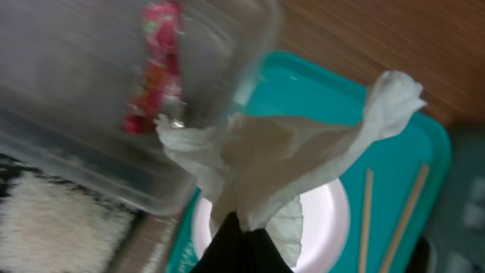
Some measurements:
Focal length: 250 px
> Tell me the sideways offset of the white plate at <326, 200> relative to the end effector. A rough figure will do. Reply in plain English.
The horizontal offset in the image from the tool tip to the white plate at <326, 200> is 10cm right.
> Is the tool tip left of the chopstick at <420, 181>?
Yep
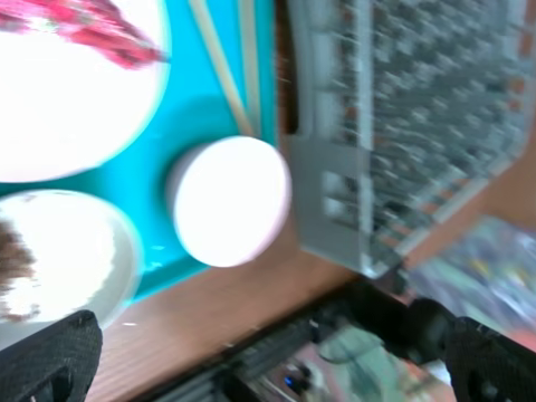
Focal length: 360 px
> Tell me the sideways offset of the white plate at <34, 109> relative to the end effector. A rough figure will do. Reply in plain English.
The horizontal offset in the image from the tool tip to the white plate at <34, 109> is 16cm left.
> Is the tool tip left of the chopstick at <202, 17>?
Nope
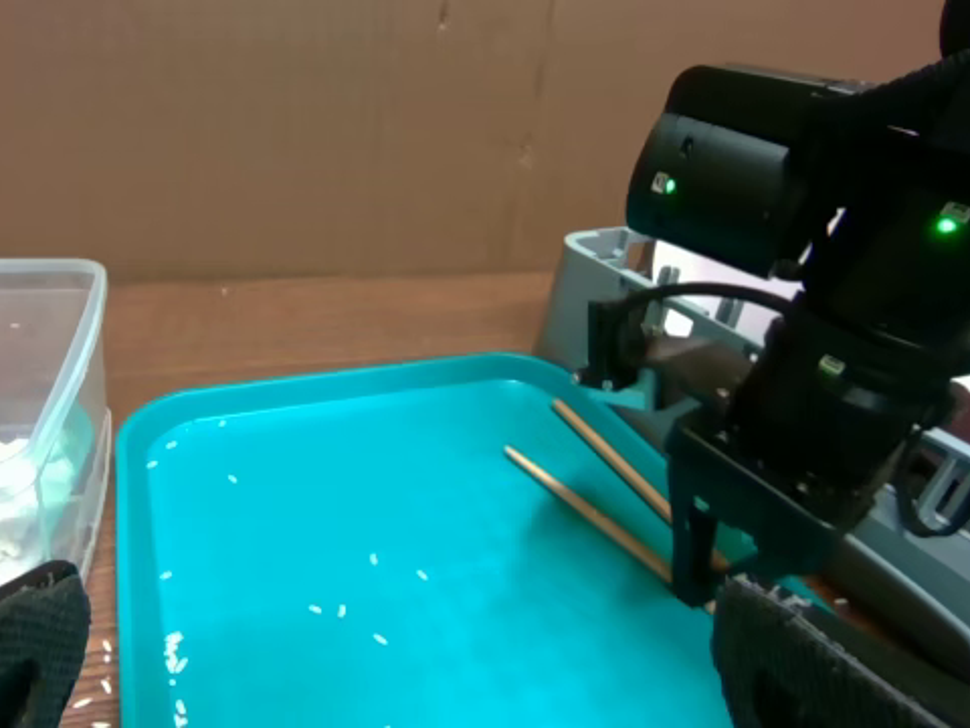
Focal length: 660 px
> Tell me the sideways offset of the chopstick at <647, 492> relative to the end effector. A rough figure will do. Reply in plain English.
The horizontal offset in the image from the tool tip to the chopstick at <647, 492> is 14cm right.
